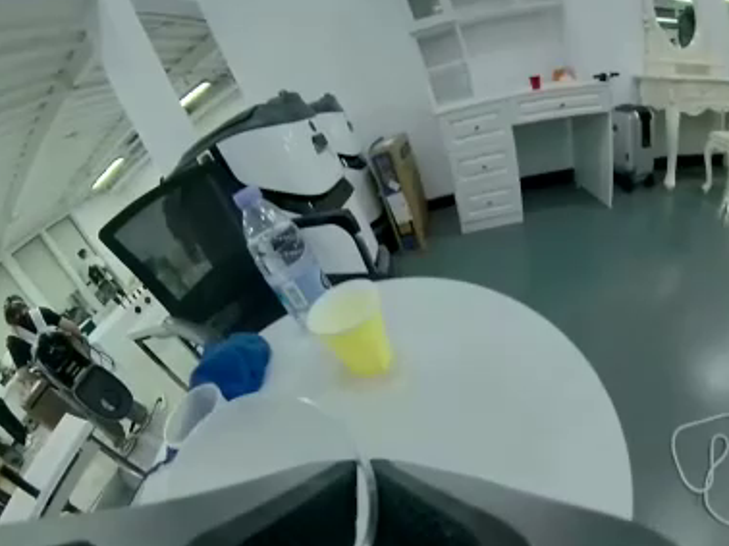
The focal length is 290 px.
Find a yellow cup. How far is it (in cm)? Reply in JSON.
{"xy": [355, 330], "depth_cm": 24.8}
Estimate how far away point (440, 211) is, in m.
2.119
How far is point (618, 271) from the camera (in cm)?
106.6
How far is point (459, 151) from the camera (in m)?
1.427
